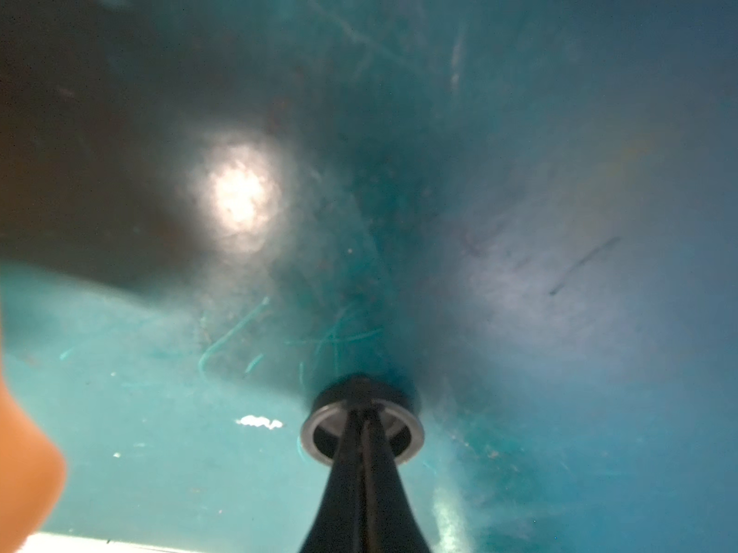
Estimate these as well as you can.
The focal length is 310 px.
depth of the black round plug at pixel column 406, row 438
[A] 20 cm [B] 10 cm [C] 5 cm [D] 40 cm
[B] 10 cm
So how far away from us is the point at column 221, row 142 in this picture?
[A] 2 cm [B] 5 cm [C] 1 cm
[B] 5 cm
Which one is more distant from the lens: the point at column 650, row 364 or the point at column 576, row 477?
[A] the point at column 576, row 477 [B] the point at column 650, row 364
[A] the point at column 576, row 477
